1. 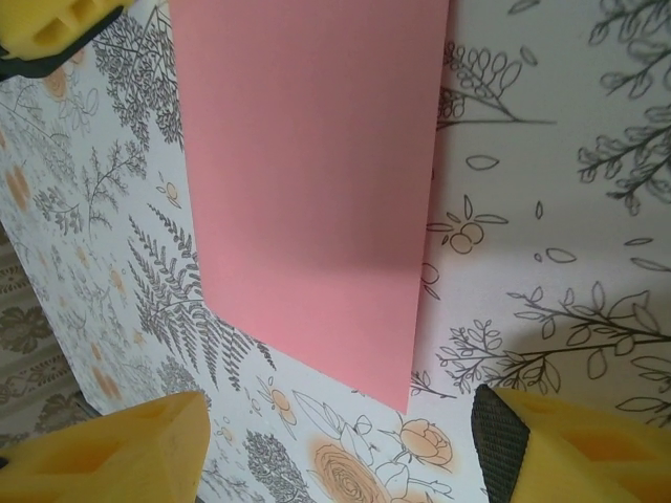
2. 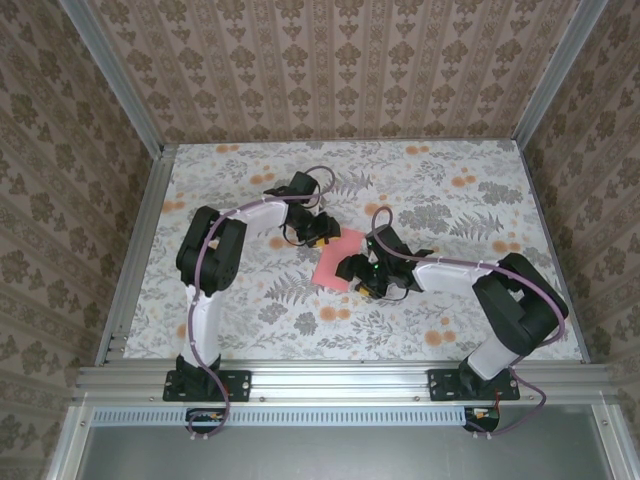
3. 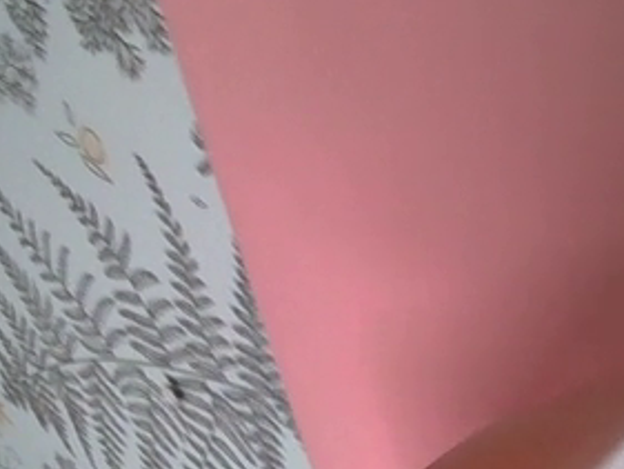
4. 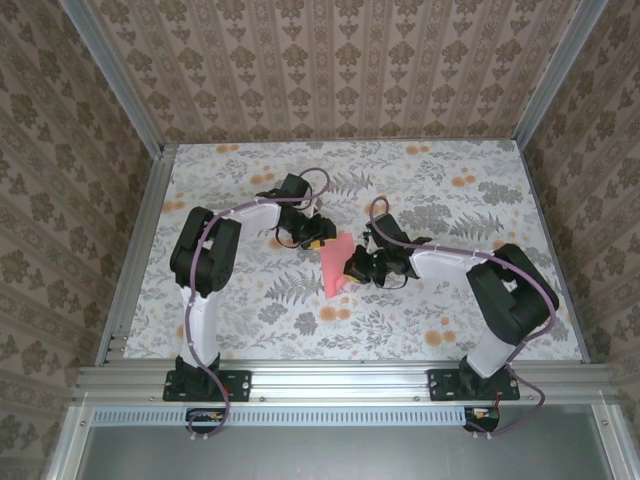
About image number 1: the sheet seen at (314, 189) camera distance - 11.3cm
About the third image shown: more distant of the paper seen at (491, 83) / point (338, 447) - point (338, 447)
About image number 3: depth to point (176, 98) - 15.2cm
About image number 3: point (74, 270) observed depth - 20.8cm
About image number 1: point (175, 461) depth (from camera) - 7.5cm
